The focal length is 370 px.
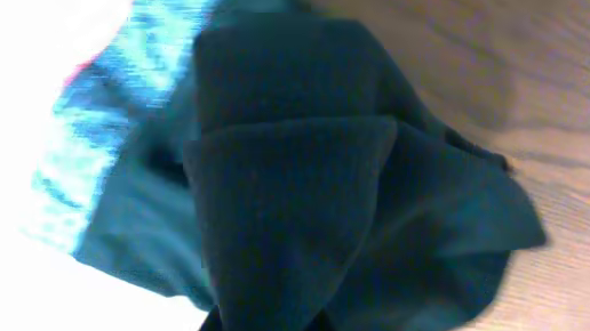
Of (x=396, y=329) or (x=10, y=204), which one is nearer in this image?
(x=10, y=204)

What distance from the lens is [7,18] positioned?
0.17 m

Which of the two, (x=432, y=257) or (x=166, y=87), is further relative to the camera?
(x=432, y=257)

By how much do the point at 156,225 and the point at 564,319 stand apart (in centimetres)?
36.9

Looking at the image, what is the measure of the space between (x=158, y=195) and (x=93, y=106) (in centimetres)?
6.2

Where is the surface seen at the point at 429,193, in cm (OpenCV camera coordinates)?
(8.7, 1.8, 24.7)

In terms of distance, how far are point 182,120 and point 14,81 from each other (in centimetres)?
8.6

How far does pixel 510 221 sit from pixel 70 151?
30.2 cm

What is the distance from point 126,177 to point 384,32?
0.555 ft

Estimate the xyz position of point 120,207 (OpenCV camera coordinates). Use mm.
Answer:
(-107, 26, 220)

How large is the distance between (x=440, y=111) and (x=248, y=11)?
130 mm

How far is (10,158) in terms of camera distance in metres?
0.20

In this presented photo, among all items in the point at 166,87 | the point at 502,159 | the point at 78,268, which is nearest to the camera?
the point at 166,87

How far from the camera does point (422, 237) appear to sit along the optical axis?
270 millimetres

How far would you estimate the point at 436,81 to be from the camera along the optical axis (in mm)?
229

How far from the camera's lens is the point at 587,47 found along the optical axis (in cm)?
24.0

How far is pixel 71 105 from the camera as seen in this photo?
0.629 ft

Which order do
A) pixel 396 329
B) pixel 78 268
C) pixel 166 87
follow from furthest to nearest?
pixel 396 329
pixel 78 268
pixel 166 87

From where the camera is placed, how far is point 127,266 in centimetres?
23.8

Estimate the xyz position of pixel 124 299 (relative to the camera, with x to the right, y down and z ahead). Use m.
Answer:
(-0.119, 0.094, 0.247)

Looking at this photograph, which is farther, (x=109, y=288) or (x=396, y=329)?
(x=396, y=329)

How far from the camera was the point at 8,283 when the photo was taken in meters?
0.23

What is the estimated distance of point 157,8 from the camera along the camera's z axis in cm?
18.3
